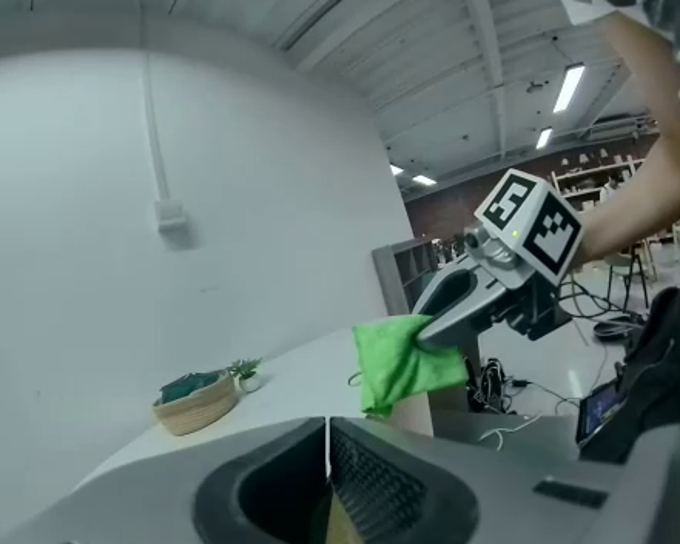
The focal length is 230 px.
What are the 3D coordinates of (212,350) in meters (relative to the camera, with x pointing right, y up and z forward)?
(-0.417, -0.252, 0.663)

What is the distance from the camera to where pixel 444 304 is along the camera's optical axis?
25.7cm

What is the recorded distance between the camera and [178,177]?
0.692 m

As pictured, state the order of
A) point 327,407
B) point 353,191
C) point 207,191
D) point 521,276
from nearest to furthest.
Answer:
point 521,276 < point 327,407 < point 207,191 < point 353,191

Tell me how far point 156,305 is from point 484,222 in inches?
31.00

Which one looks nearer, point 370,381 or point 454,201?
point 370,381

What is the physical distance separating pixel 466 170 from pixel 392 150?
93.47 inches

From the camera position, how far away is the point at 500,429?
35.39 inches

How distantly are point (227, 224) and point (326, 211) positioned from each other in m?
0.589

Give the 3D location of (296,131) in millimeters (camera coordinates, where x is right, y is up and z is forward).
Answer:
(-234, 807, 1228)

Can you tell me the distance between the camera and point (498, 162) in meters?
4.634

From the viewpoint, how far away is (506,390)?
1.491 meters

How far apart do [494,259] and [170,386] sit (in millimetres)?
685

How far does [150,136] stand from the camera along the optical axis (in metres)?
0.628

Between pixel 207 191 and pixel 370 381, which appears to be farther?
pixel 207 191

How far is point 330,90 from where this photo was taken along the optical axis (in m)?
1.676

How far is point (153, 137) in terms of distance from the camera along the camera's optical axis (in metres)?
0.636

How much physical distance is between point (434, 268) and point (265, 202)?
1.567 metres

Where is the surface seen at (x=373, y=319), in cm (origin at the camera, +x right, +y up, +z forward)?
(21.0, -29.1, 139.5)

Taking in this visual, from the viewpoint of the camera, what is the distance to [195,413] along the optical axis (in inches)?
16.57

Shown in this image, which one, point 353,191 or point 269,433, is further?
point 353,191

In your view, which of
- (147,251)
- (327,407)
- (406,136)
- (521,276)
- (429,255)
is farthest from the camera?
(406,136)

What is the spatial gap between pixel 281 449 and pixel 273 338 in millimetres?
843
